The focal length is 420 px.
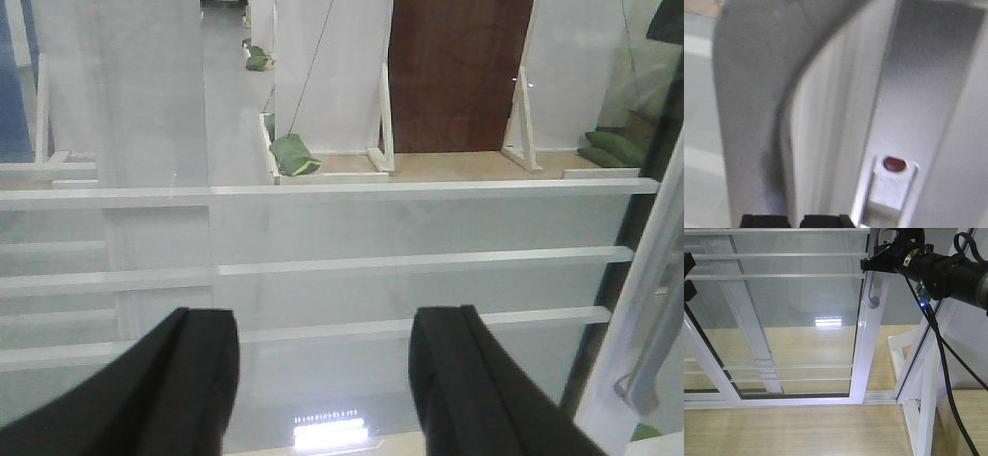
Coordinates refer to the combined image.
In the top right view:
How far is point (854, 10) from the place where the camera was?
10.9 cm

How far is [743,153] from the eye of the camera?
13.8cm

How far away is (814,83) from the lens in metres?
0.231

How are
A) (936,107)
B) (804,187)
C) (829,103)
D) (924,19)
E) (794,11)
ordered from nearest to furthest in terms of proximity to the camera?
(794,11) < (924,19) < (936,107) < (829,103) < (804,187)

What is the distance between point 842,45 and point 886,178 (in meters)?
0.079

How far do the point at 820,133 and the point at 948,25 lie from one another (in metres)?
0.101

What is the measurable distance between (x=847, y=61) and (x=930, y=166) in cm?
7.1

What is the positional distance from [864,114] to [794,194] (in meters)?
0.081

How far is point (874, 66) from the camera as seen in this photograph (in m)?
0.199

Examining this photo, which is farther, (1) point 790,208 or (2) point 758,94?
(1) point 790,208

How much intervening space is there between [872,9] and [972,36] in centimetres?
4.2

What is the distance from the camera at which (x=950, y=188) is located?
0.242 meters

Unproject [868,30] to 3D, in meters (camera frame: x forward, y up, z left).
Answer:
(0.193, 0.037, -0.014)

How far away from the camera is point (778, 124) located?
5.11 inches

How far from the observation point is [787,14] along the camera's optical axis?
0.367ft

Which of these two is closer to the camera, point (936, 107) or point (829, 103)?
point (936, 107)

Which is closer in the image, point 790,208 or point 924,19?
point 790,208

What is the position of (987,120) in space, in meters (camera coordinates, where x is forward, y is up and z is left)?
(0.213, -0.003, -0.072)

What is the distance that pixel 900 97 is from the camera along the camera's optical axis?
204 millimetres

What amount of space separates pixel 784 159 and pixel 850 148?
0.334 ft

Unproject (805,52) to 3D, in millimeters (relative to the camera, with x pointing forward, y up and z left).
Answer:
(115, 17, 8)

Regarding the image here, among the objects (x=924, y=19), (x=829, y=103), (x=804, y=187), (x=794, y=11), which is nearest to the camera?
(x=794, y=11)

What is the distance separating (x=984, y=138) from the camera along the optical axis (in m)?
0.220
